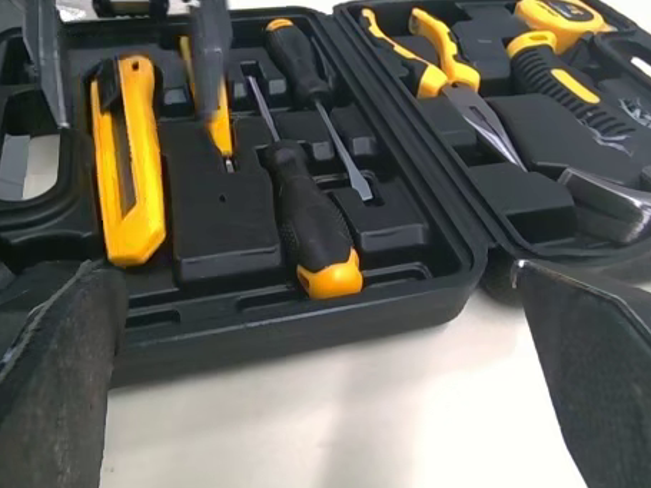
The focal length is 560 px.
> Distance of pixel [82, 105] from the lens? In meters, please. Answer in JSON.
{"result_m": 0.248}
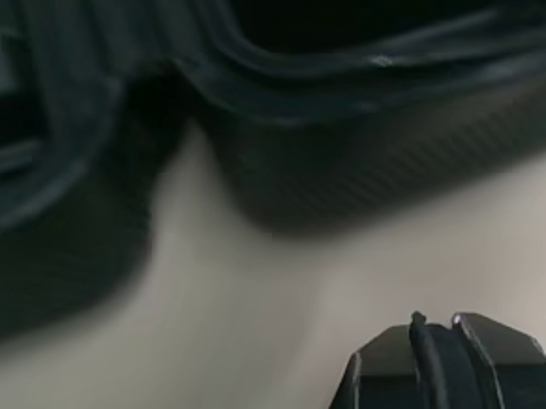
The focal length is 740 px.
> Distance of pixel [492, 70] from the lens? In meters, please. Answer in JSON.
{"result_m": 0.094}
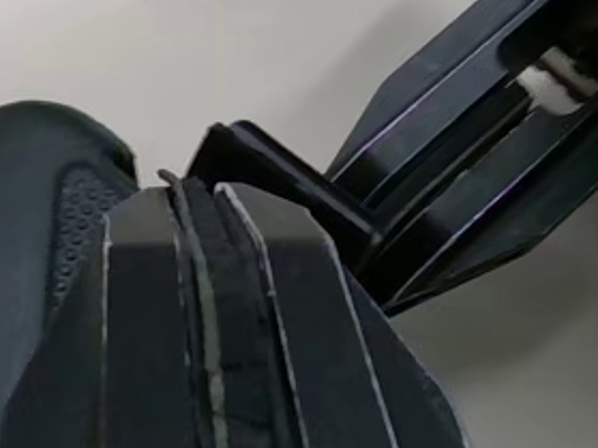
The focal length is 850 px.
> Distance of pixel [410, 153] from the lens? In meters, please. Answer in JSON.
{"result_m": 0.123}
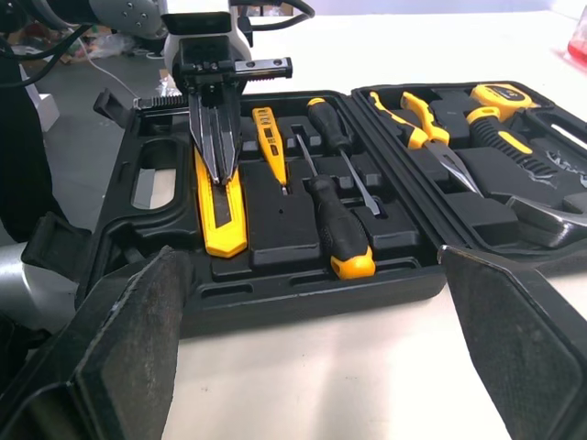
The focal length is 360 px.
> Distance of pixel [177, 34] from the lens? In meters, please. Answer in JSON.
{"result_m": 0.230}
